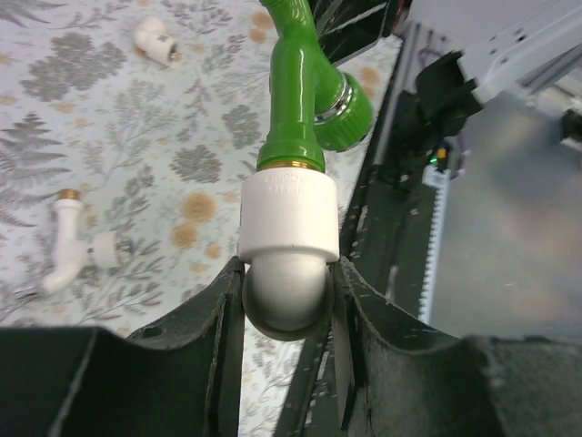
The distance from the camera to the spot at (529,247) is 581mm.
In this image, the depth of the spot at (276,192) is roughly 123mm.
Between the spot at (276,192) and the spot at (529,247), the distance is 605mm.
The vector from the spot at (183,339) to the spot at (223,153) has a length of 427mm.
